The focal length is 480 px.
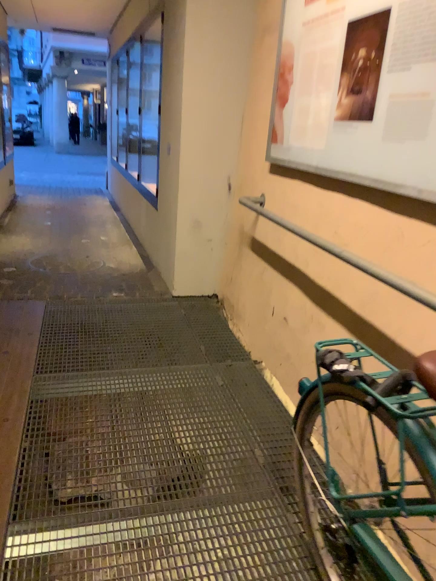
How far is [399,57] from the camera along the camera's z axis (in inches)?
65.0

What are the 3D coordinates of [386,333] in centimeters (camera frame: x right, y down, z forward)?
(62, 18, 177)

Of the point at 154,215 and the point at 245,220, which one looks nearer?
the point at 245,220

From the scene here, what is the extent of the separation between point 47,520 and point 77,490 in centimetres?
15

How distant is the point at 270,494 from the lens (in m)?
1.78

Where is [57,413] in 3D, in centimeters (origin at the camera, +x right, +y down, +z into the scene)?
(-72, 58, 217)

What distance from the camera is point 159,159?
4.14m

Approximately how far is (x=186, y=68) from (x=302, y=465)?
2.70m

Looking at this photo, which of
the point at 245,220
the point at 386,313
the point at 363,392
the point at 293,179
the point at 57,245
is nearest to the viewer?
the point at 363,392

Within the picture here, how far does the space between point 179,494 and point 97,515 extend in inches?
11.8

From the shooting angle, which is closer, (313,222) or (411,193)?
(411,193)

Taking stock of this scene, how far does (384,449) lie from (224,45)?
289cm

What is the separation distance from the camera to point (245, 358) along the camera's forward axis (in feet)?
9.39

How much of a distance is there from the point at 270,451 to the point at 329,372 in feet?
2.99

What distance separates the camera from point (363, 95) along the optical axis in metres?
1.87

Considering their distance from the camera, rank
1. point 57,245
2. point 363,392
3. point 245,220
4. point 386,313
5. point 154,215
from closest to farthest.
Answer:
point 363,392
point 386,313
point 245,220
point 154,215
point 57,245

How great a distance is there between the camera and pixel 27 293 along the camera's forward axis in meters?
3.62

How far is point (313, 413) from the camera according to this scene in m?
1.40

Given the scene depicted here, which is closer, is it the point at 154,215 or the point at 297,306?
the point at 297,306

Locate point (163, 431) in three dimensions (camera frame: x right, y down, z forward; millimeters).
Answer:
(-235, 645, 2107)

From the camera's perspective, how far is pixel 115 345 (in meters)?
2.87

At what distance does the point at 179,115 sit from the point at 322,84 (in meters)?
1.36

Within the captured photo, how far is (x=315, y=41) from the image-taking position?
2.26m
